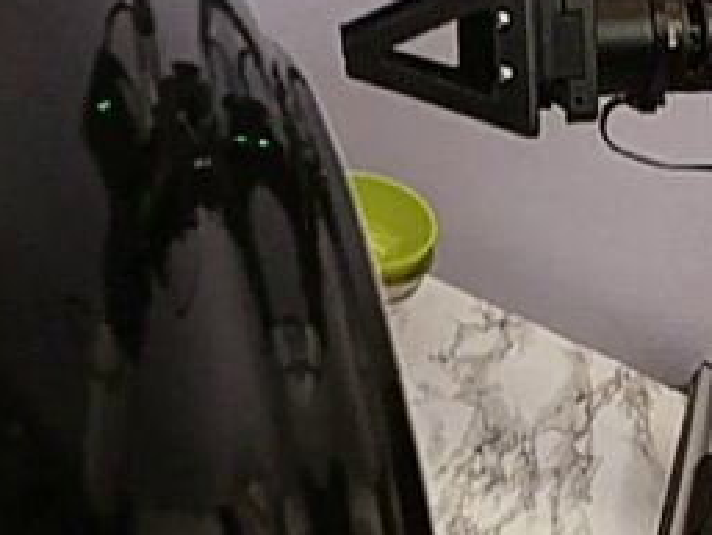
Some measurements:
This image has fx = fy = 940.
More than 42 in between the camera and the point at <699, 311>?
nope
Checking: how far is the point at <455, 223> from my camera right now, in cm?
80.9 cm
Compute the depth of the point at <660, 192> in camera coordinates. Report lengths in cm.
71.5 cm
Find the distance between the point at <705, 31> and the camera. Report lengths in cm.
37.8 cm
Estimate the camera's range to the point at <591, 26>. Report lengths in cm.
35.6 cm
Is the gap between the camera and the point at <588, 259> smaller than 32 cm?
nope
